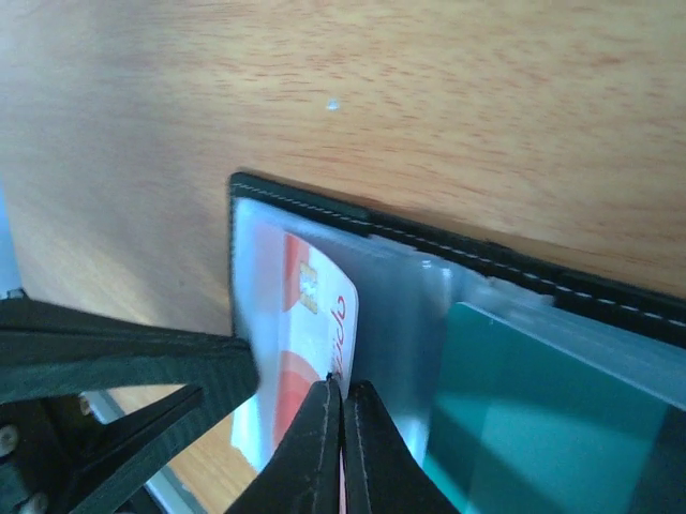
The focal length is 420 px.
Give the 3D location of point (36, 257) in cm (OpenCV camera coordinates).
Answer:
(-26.5, 0.3, 36.5)

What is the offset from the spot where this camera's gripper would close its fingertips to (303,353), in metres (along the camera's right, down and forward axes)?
(-0.010, -0.007, 0.017)

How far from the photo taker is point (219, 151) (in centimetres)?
13.7

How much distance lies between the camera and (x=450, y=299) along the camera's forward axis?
8.4cm

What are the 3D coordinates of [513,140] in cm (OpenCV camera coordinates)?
(3.1, -2.0, 7.4)

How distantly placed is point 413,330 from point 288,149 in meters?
0.06

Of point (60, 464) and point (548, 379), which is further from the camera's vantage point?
point (60, 464)

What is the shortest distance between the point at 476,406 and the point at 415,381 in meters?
0.01

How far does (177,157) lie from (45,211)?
220 millimetres

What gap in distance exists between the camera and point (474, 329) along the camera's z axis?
80 mm

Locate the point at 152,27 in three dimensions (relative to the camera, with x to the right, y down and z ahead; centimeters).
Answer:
(-6.7, -8.1, 15.0)

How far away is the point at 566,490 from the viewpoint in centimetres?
7.2

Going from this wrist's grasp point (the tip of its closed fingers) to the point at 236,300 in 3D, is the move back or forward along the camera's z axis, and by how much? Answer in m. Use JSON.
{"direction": "forward", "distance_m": 0.040}

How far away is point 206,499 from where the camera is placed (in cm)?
21.1

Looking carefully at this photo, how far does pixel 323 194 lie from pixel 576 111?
60mm

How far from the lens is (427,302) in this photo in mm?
88

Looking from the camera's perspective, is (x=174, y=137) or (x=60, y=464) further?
(x=174, y=137)

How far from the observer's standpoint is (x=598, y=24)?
0.06m

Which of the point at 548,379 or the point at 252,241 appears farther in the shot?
the point at 252,241

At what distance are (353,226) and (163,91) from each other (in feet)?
0.33

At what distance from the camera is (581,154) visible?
6.7cm

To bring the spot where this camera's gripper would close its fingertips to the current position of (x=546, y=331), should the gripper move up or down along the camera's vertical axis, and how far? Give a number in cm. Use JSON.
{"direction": "up", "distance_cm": 2.1}

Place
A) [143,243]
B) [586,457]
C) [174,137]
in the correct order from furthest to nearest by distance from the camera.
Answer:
[143,243] → [174,137] → [586,457]

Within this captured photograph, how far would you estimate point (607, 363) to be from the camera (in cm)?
6.6

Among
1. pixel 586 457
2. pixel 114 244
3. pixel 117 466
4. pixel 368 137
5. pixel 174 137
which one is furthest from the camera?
pixel 114 244

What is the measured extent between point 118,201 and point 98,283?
0.08 metres

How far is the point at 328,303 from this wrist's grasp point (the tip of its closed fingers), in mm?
23
